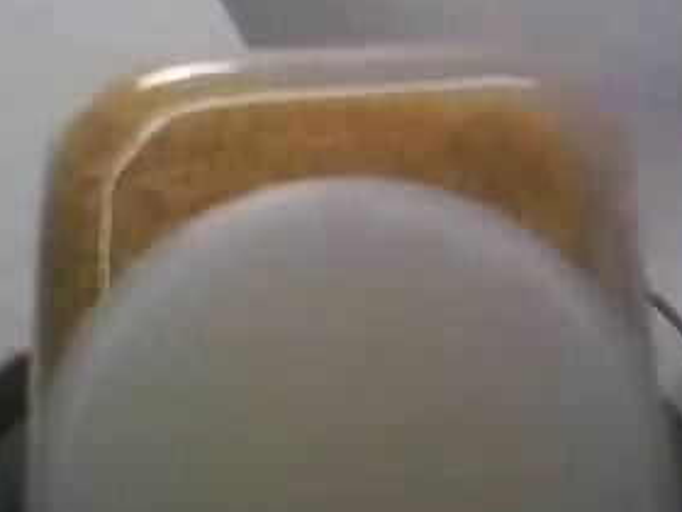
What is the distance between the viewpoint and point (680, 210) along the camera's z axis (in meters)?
0.77

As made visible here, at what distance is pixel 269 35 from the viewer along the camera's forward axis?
97.0cm

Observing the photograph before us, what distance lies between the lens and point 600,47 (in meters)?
0.79

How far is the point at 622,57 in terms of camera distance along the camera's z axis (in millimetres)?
782

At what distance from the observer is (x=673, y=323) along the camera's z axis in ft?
2.57

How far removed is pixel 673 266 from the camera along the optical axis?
779 millimetres

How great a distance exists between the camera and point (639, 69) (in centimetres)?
77.6
